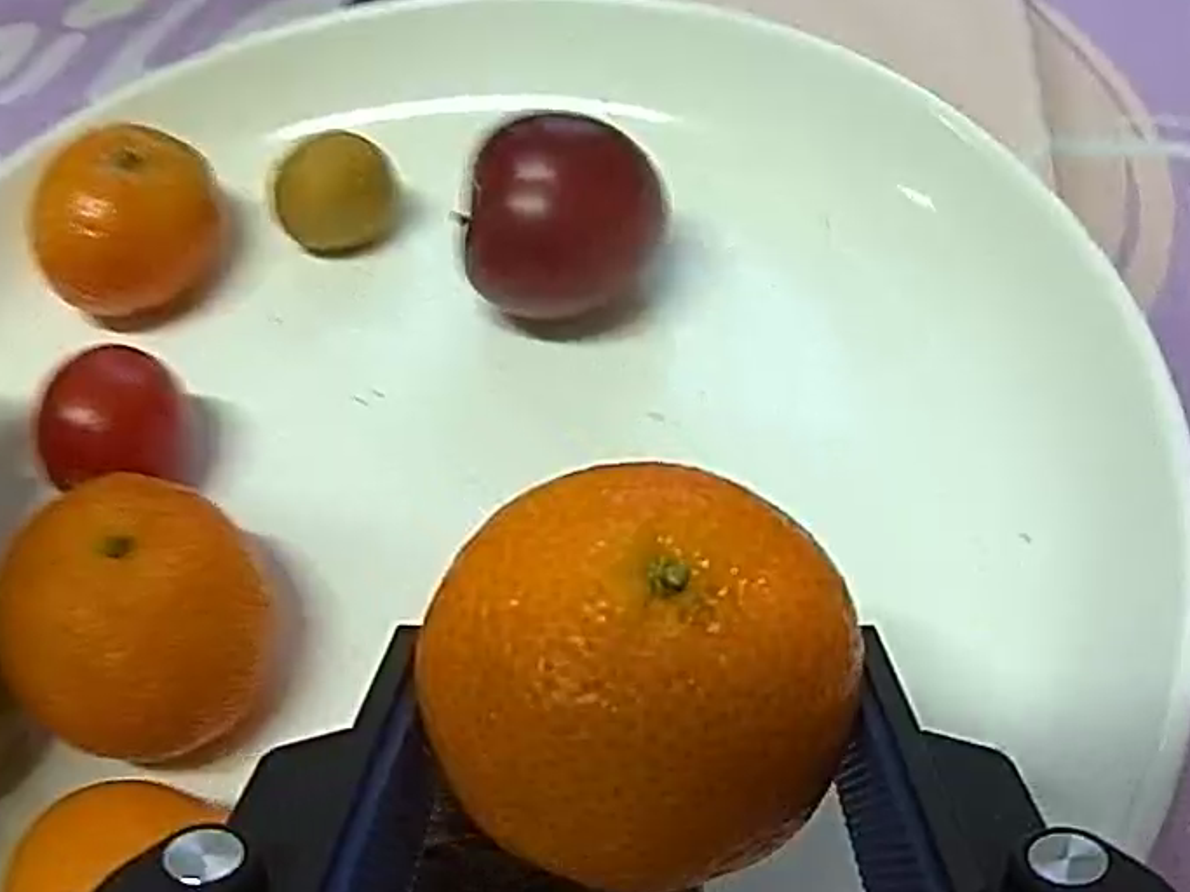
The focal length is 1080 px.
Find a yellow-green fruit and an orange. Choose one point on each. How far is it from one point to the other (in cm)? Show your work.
Yellow-green fruit: at (337, 197), depth ≈ 21.4 cm
Orange: at (636, 654), depth ≈ 9.4 cm
Difference across the image ≈ 8.8 cm
Depth difference = 21.4 - 9.4 = 12.0 cm
Total distance = √(difference across the image² + depth difference²) = √(8.8² + 12.0²) = 14.9 cm
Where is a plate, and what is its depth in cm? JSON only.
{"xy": [878, 331], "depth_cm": 19.4}
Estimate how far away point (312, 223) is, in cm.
21.7
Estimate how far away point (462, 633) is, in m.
0.101
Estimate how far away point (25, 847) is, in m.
0.112
